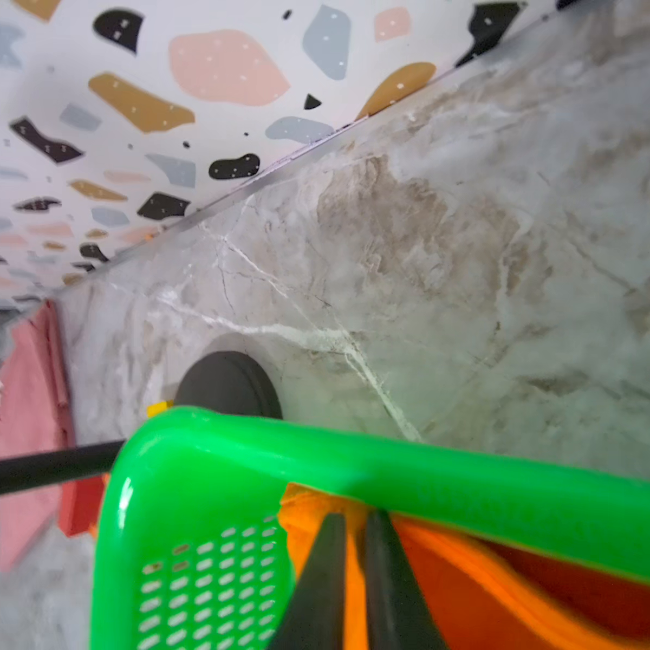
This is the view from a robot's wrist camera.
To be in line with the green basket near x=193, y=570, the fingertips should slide 78 mm to the left.
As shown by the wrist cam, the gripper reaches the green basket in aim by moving down.
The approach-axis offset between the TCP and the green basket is 41 mm.
